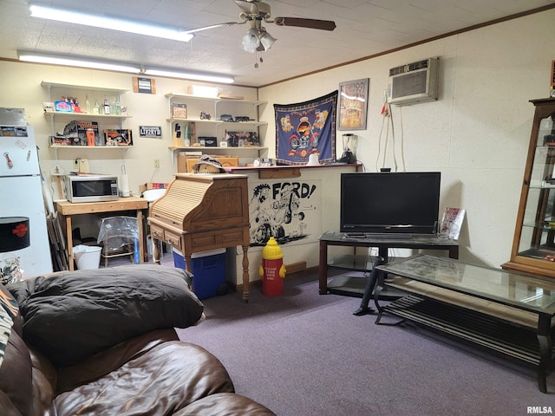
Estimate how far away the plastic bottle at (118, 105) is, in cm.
466.6
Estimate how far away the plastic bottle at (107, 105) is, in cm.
456.6
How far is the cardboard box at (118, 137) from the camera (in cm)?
471.9
